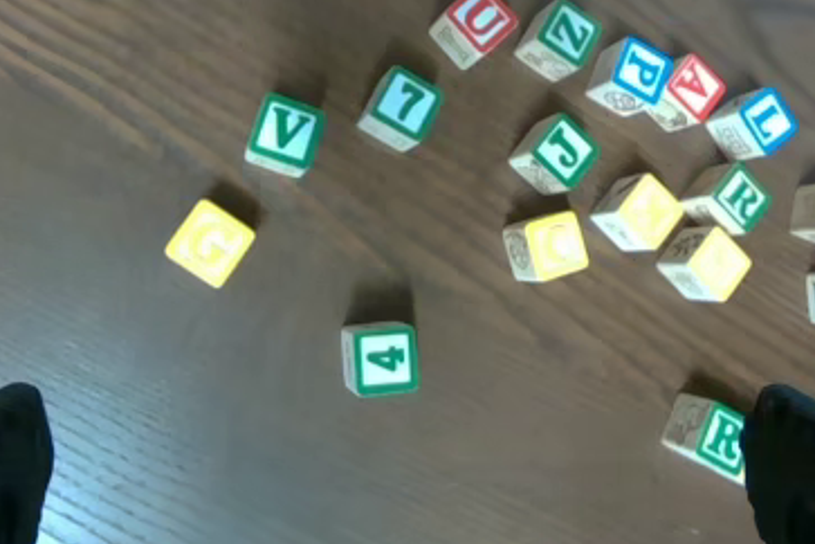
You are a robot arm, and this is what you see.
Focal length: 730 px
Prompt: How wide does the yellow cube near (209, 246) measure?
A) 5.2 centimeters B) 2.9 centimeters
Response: B

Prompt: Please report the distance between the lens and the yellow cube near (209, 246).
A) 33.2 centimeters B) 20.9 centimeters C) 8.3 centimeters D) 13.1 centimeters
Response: A

